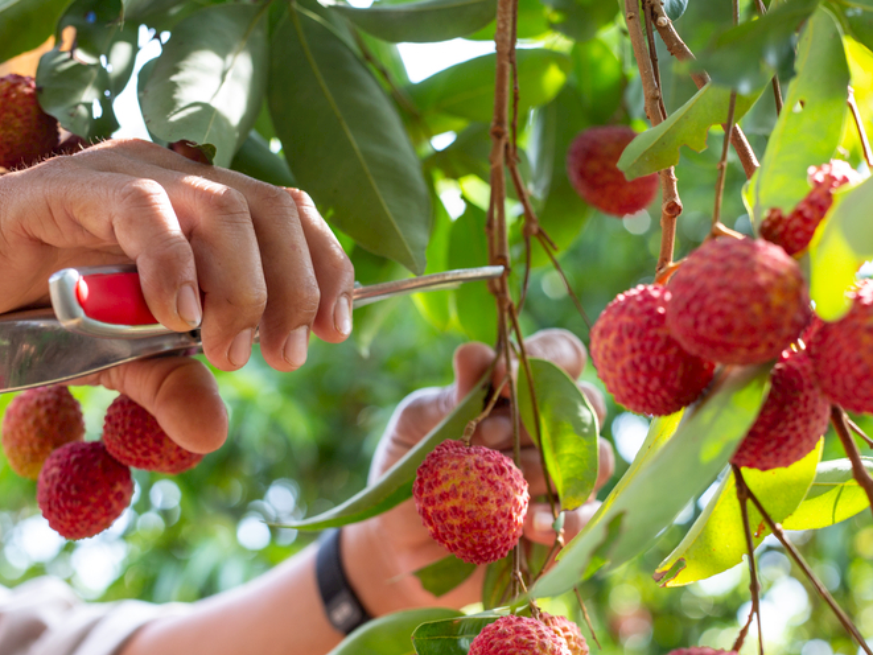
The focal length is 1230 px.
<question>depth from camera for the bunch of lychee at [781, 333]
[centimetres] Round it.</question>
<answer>29</answer>
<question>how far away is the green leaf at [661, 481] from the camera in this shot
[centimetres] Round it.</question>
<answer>29</answer>
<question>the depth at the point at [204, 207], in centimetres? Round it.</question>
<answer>41</answer>
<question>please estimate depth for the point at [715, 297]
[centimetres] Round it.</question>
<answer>29</answer>
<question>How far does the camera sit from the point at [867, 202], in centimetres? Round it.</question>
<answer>27</answer>
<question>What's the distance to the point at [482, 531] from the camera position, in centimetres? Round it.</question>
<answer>40</answer>
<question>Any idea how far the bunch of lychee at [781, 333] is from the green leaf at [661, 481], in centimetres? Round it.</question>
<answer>4</answer>
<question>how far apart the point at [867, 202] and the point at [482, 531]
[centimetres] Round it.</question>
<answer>17</answer>
